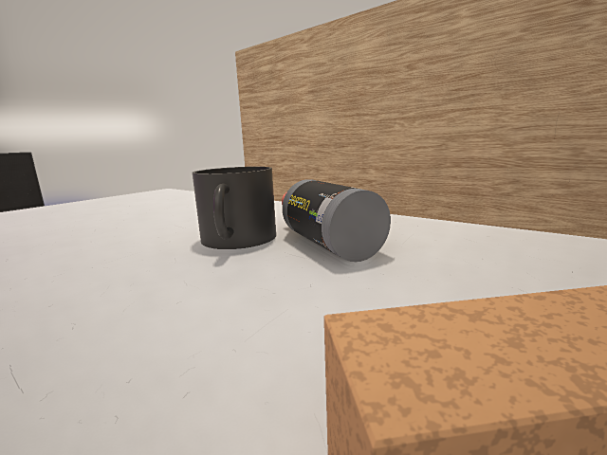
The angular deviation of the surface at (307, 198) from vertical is 39 deg.
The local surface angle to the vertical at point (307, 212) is 16 deg.
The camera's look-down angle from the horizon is 15 deg.
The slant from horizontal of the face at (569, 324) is 0 deg.
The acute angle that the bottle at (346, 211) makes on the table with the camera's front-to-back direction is 25 deg.
